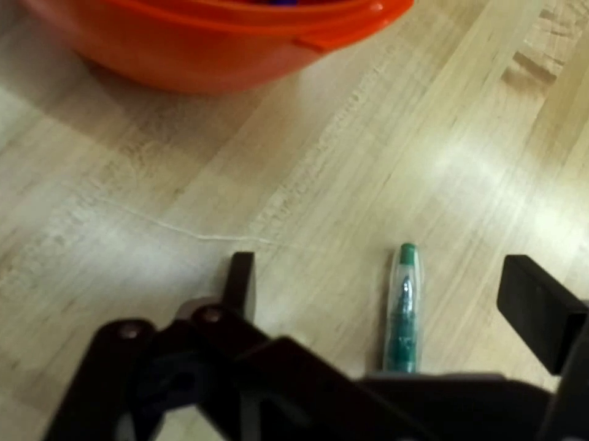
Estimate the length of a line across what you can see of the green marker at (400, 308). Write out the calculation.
Real span ≈ 1.5 cm
Edge pixels: (386, 307), (421, 310)
Span in pixels = sqrt((421 - 386)^2 + (310 - 307)^2) = 35 px
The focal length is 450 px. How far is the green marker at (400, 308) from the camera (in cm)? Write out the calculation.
Depth = focal length * real span / span in pixels = 450 * 1.5 / 35 = 19.3 cm
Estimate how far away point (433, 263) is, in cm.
19.3
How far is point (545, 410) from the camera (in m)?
0.083
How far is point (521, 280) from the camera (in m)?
0.145
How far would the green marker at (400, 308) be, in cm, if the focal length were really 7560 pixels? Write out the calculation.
Depth = focal length * real span / span in pixels = 7560 * 1.5 / 35 = 324.0 cm
